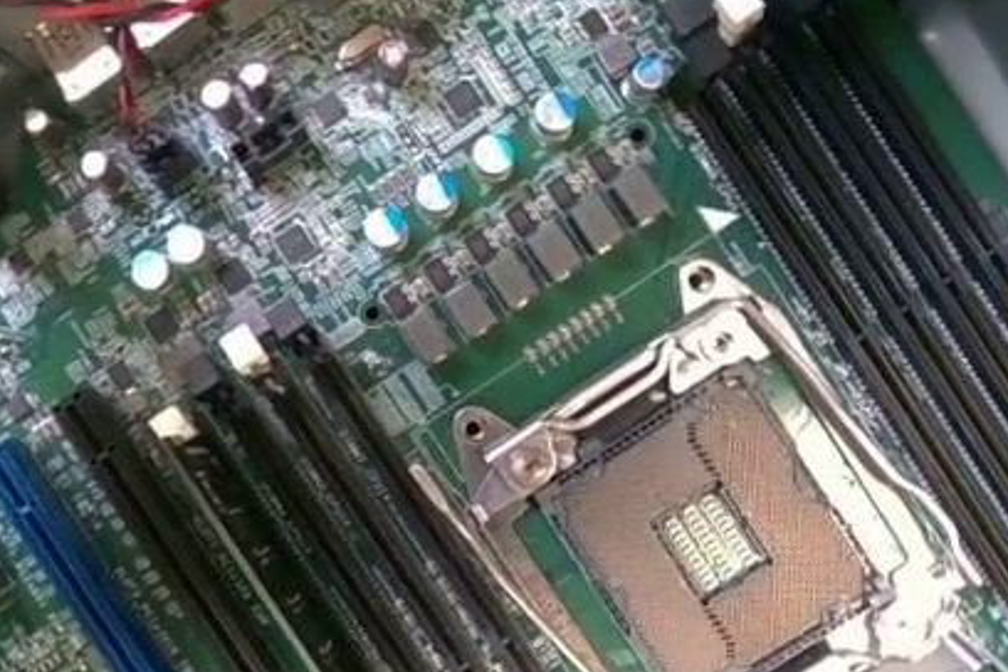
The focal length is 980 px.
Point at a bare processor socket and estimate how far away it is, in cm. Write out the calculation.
Pixel: (725, 542)
Endpoints: (639, 430), (787, 657)
Span in pixels = √((787 - 639)² + (657 - 430)²) = 271 px
True span ≈ 5.7 cm
Depth = focal length × true span / span in pixels = 980 × 5.7 / 271 = 20.6 cm
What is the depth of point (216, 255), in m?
0.21
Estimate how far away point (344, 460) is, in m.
0.20
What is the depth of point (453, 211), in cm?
20.3
